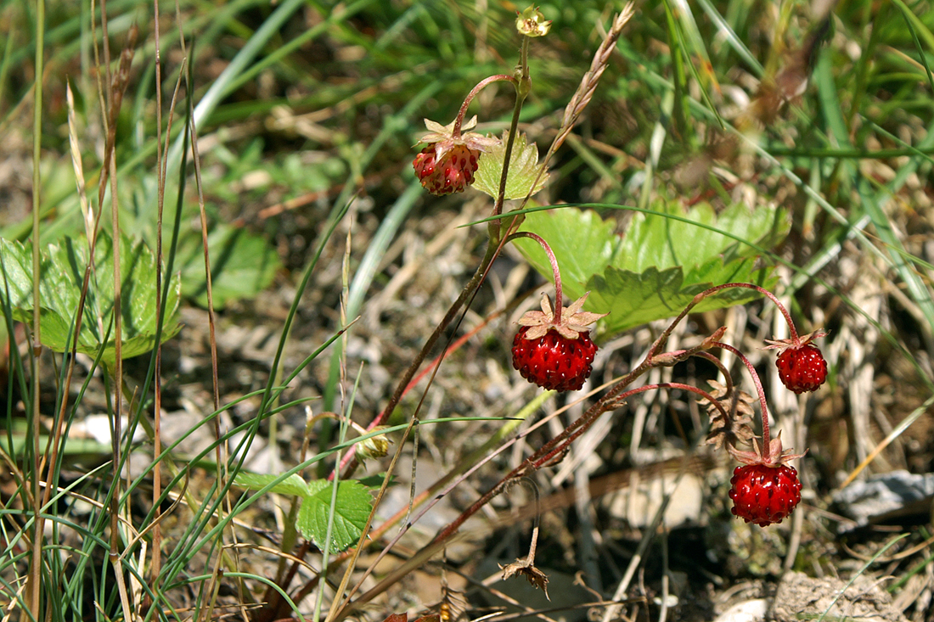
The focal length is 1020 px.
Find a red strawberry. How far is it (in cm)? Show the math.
Position in the image: (556, 346)
Edge pixels: (541, 386), (584, 294)
Span in the image = sqrt((584 - 541)^2 + (386 - 294)^2) = 102 px
Physical span ≈ 1.4 cm
Distance = focal length * physical span / span in the image = 1020 * 1.4 / 102 = 14.0 cm
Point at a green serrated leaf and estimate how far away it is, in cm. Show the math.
Position in the image: (655, 259)
Edge pixels: (530, 262), (784, 237)
Span in the image = sqrt((784 - 530)^2 + (262 - 237)^2) = 255 px
Physical span ≈ 4.3 cm
Distance = focal length * physical span / span in the image = 1020 * 4.3 / 255 = 17.2 cm
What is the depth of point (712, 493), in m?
0.198
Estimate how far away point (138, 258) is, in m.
0.172
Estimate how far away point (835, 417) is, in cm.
20.7
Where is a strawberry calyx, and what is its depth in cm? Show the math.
Position in the image: (559, 319)
Edge pixels: (519, 324), (607, 314)
Span in the image = sqrt((607 - 519)^2 + (324 - 314)^2) = 89 px
Physical span ≈ 1.2 cm
Distance = focal length * physical span / span in the image = 1020 * 1.2 / 89 = 13.8 cm
